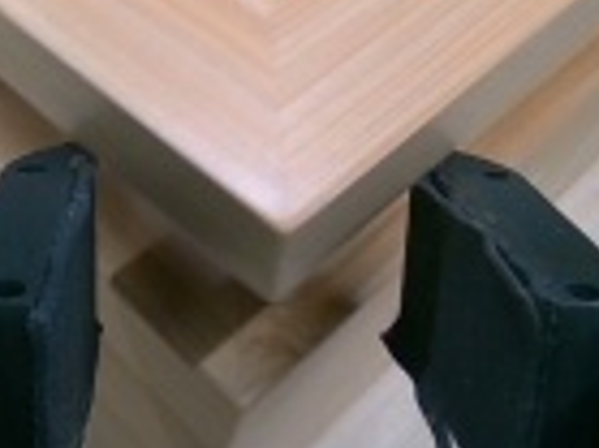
Operator: Is the spot at 579,96 or is the spot at 596,114 the farther one from the camera? Tell me briefly.
Robot: The farther one is the spot at 596,114.
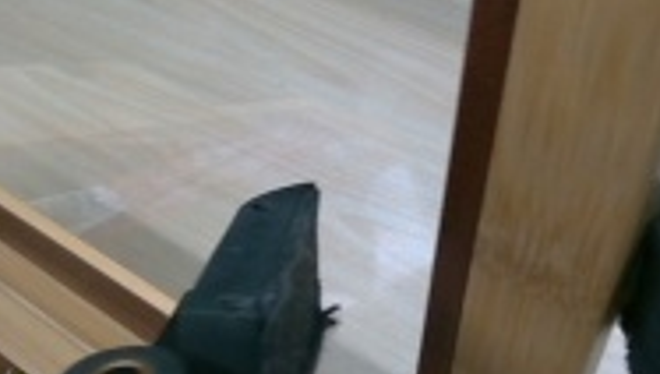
Operator: Is the spot at 587,79 or is the spot at 15,312 the farther one from the camera? Tell me briefly.
Robot: The farther one is the spot at 15,312.
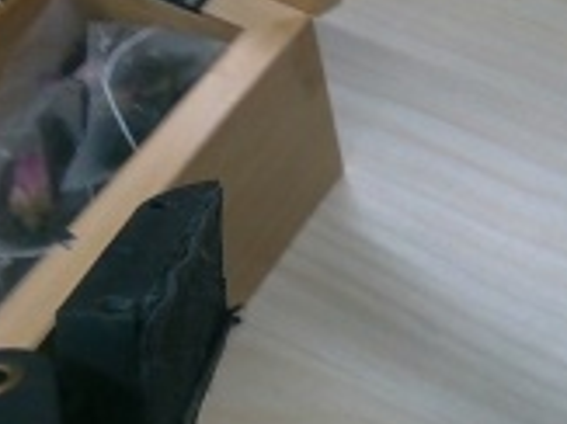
Operator: Is the spot at 109,342 or is the spot at 492,231 the farther one from the camera? Tell me briefly.
Robot: The farther one is the spot at 492,231.
